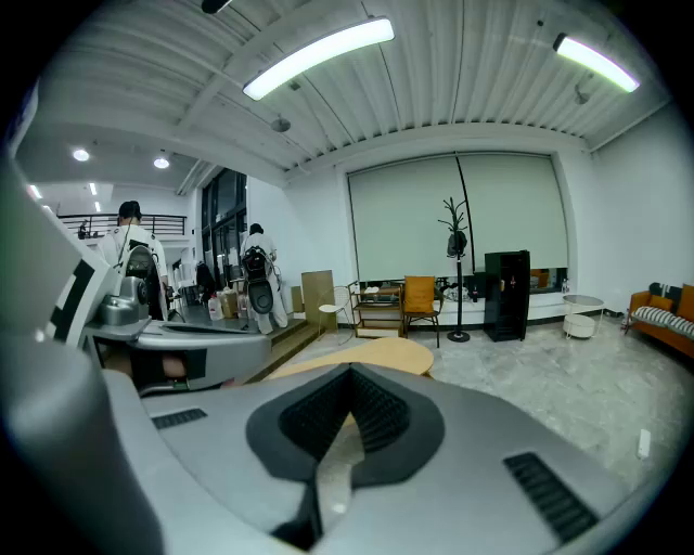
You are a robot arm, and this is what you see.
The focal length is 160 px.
**I need to know which is nearer the camera, point <370, 150> or point <489, 292>.**
Point <489, 292>

**Checking: how far is point <301, 153> from my camera right now? (in cm)**
218 cm

**What distance separates point <268, 189> from the camera? (in cm)**
291 cm

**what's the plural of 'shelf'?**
shelves

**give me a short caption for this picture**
gripper's fisheye view of a white room

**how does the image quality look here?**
it's bright enough to see the room, but the fisheye lens bends everything and the corners go black.

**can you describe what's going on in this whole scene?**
it's a wide fisheye view of a white room with a ribbed ceiling, seen over a grey gripper in the foreground. two people with gear on their backs stand on the left, facing away. there are chairs, a coat stand, a black cabinet and an orange sofa further back.

**How much distance separates the camera from the tabletop @ <369, 352>? (in cm)**
106 cm

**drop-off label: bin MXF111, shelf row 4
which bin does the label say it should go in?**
it should go in bin MXF111.

